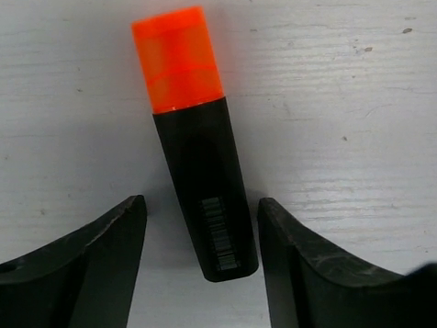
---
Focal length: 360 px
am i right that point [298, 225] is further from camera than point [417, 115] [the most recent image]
No

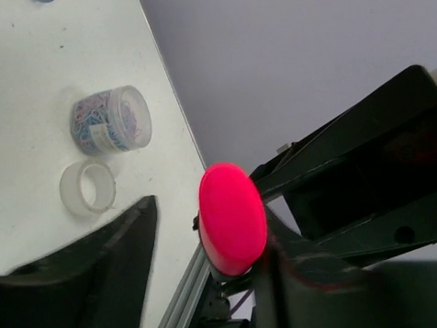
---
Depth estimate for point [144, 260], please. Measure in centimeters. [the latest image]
Approx. 12 cm

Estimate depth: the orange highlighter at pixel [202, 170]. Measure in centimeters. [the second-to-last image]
Approx. 13 cm

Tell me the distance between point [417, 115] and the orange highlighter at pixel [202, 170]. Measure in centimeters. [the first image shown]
Approx. 9 cm

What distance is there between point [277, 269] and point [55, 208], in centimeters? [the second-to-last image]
Approx. 10 cm

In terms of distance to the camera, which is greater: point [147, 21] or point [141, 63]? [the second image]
Point [147, 21]

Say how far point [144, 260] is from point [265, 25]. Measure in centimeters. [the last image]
Approx. 48 cm

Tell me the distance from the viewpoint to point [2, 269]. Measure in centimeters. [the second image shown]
Approx. 24 cm

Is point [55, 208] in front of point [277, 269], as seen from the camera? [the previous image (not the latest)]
No

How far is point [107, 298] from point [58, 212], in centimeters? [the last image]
Approx. 24 cm

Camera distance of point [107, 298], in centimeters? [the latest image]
Approx. 8 cm

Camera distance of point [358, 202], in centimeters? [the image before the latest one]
Approx. 15 cm

